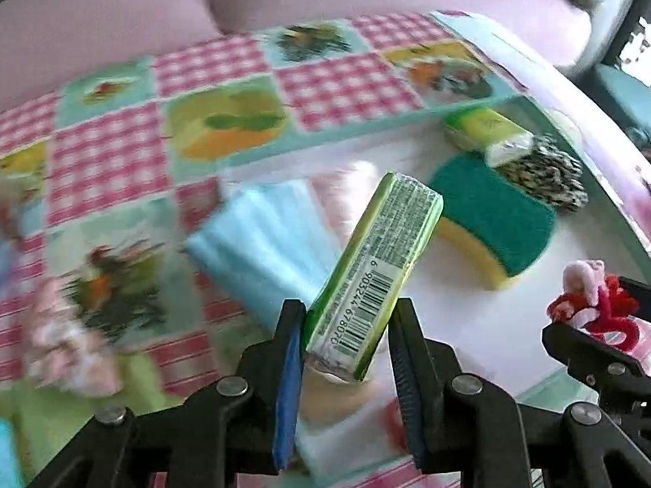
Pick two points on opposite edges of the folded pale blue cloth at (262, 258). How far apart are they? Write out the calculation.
True size ≈ 7.0 cm
Edge pixels: (227, 293), (317, 205)
Apparent size = √((317 - 227)² + (293 - 205)²) = 126 px
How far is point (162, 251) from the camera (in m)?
0.271
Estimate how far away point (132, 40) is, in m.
0.448
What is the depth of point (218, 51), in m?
0.418
